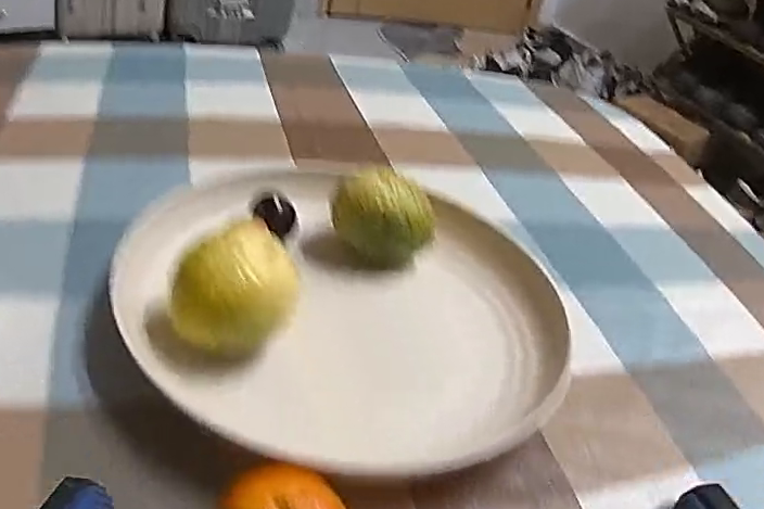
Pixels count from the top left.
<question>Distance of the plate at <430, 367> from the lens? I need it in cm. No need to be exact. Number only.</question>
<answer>29</answer>
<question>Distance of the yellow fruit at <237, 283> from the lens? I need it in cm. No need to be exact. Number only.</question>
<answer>24</answer>
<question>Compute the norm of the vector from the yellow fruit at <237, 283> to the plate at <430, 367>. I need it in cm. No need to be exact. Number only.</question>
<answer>9</answer>
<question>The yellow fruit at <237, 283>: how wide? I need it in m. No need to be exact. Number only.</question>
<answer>0.05</answer>
